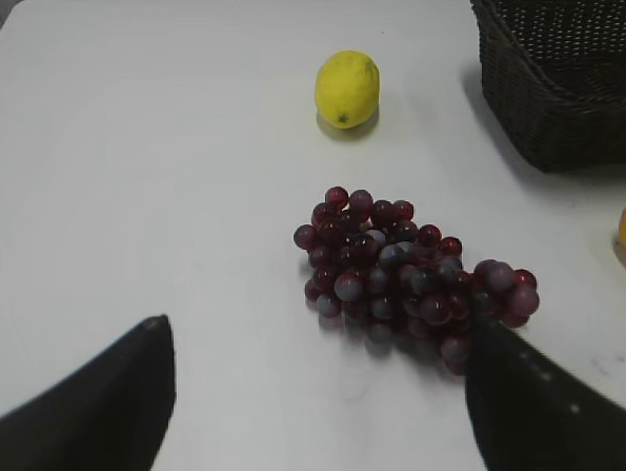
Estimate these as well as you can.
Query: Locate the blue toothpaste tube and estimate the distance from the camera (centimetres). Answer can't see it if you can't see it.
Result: can't see it
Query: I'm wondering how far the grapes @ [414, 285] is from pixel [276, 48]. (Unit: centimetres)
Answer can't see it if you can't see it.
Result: about 38.4 cm
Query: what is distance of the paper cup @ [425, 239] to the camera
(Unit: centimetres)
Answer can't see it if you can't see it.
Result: can't see it
